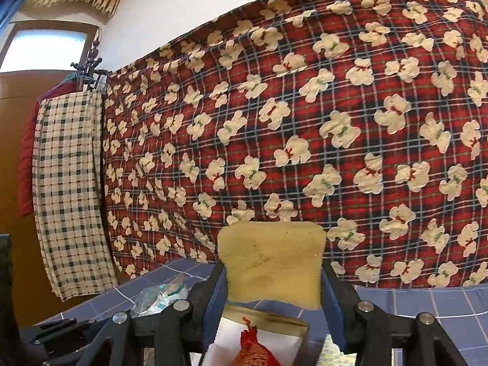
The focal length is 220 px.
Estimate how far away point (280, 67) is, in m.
0.410
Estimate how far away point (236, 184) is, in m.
0.480
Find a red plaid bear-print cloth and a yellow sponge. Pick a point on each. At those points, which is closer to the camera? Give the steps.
Red plaid bear-print cloth: at (381, 109), depth ≈ 33.0 cm
Yellow sponge: at (272, 260), depth ≈ 10.6 cm
Comparison: 10.6 < 33.0
Closer: yellow sponge
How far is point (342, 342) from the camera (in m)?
0.064
